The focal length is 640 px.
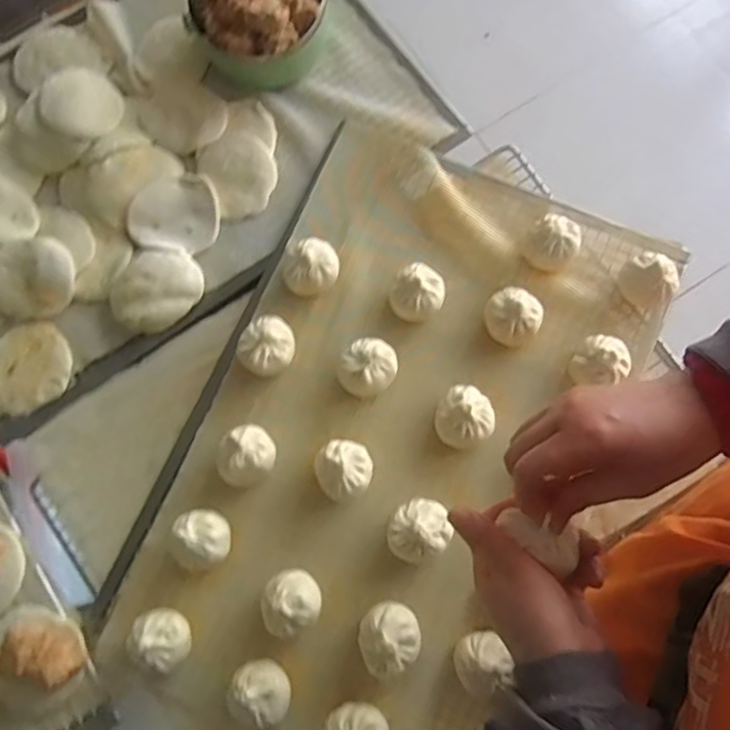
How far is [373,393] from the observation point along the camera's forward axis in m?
0.616

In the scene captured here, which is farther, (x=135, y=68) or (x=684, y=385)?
(x=135, y=68)

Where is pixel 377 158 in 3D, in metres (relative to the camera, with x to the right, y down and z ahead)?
(0.016, -0.220, 0.701)

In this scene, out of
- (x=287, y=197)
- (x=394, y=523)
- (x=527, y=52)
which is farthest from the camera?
(x=527, y=52)

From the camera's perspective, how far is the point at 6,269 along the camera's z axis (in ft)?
2.243

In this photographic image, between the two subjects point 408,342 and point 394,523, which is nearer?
point 394,523

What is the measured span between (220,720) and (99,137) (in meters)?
0.599

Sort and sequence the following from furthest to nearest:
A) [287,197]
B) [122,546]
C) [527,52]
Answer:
[527,52] → [287,197] → [122,546]

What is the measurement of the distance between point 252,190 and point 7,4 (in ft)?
5.107

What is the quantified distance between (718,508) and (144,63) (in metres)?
0.743

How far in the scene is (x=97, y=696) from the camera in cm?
59.1

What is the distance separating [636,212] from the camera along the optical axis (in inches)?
68.67

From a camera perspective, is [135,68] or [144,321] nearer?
[144,321]

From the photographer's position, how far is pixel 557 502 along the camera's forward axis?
0.370 m

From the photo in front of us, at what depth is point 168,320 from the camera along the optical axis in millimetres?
678

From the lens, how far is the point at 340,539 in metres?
0.595

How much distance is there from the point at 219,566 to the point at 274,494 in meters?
0.086

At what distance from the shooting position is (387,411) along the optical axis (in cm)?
62.4

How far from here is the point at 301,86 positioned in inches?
29.10

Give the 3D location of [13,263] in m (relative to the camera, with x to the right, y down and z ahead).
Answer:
(-0.355, -0.101, 0.682)

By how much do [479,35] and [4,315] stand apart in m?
1.420

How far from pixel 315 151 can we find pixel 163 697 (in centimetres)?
57.0

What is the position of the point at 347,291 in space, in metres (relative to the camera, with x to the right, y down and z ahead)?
(-0.016, -0.075, 0.672)
